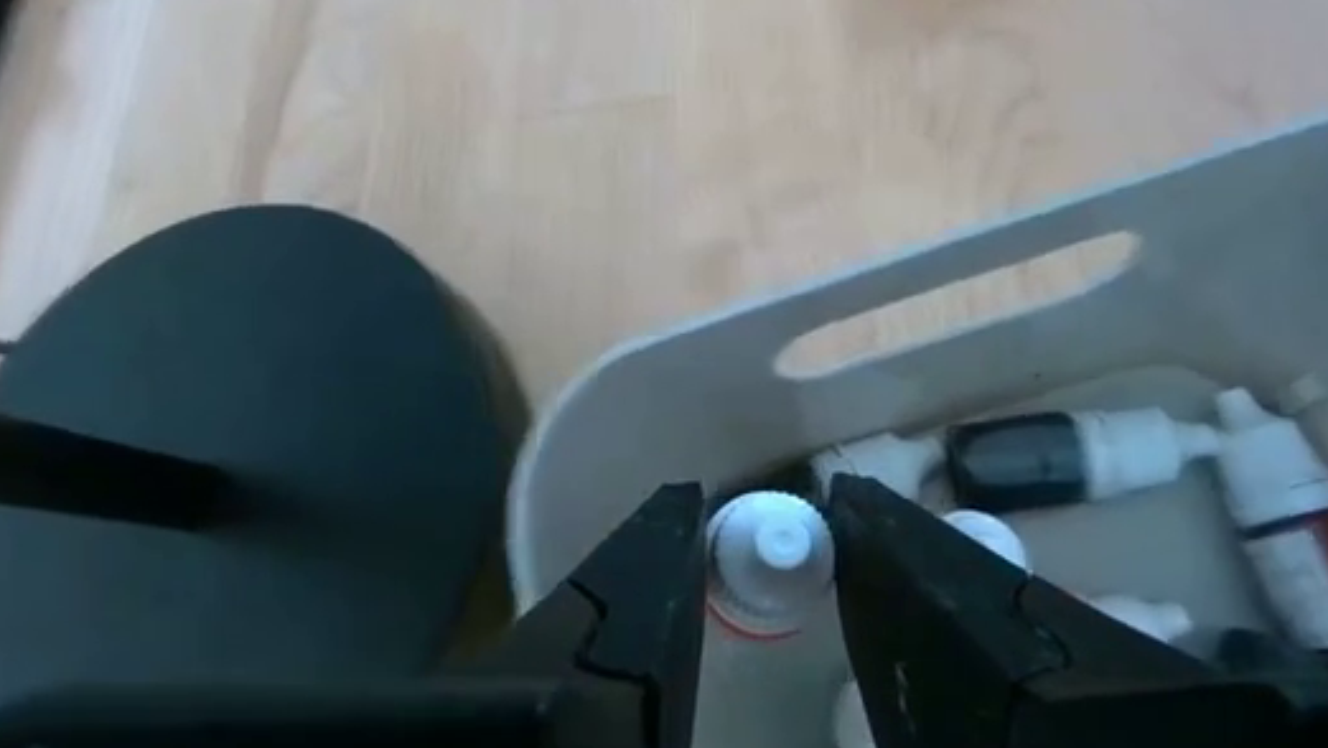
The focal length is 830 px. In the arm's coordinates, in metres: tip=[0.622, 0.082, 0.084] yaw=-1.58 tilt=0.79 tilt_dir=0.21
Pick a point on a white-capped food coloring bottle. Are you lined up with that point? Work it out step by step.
White-capped food coloring bottle: pixel (767, 555)
Spot straight below the gripper: (761, 500)
Error right in the image ≈ 0.002 m
Error up in the image ≈ -0.009 m
Image right, in the arm's axes = (cos(yaw), sin(yaw)) = (cos(-1.58), sin(-1.58)) = (-0.009, -1.000)
Image up, in the arm's axes = (-sin(yaw), cos(yaw)) = (1.000, -0.009)
Move = error right * image right + error up * image up = 0.002 * (-0.009, -1.000) + (-0.009) * (1.000, -0.009) = (-0.009, -0.002) m
Target = tip + move = (0.622, 0.082) + (-0.009, -0.002) = (0.613, 0.080) m
Length of the move = sqrt((-0.009)^2 + (-0.002)^2) = 0.009 m
Lined up (within 0.02 m)? 0.009 < 0.02, so yes
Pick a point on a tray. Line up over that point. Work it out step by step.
Tray: pixel (1291, 179)
Spot straight below the gripper: (761, 500)
Error right in the image ≈ 0.073 m
Error up in the image ≈ 0.038 m
Image right, in the arm's axes = (cos(yaw), sin(yaw)) = (cos(-1.58), sin(-1.58)) = (-0.009, -1.000)
Image up, in the arm's axes = (-sin(yaw), cos(yaw)) = (1.000, -0.009)
Move = error right * image right + error up * image up = 0.073 * (-0.009, -1.000) + 0.038 * (1.000, -0.009) = (0.037, -0.073) m
Target = tip + move = (0.622, 0.082) + (0.037, -0.073) = (0.659, 0.009) m
Length of the move = sqrt(0.037^2 + (-0.073)^2) = 0.082 m
Lined up before the move (within 0.02 m)? 0.082 >= 0.02, so no
